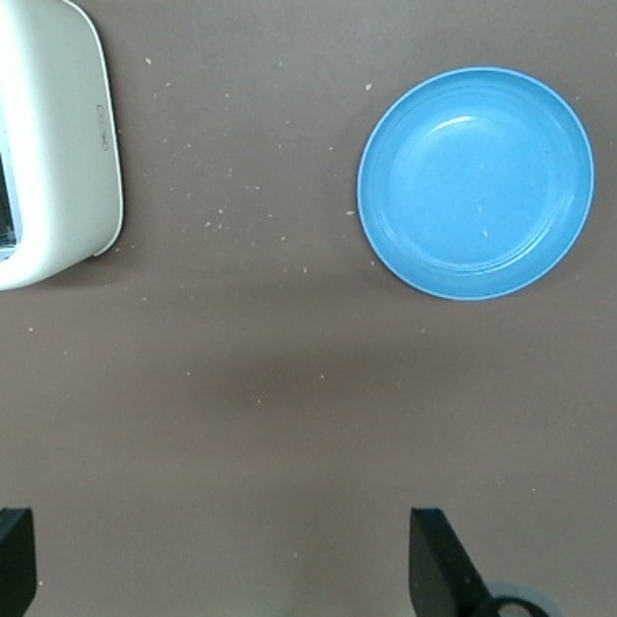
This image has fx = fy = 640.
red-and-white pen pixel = No red-and-white pen in this image.
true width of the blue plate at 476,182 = 8 inches.
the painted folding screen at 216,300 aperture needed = No painted folding screen visible.
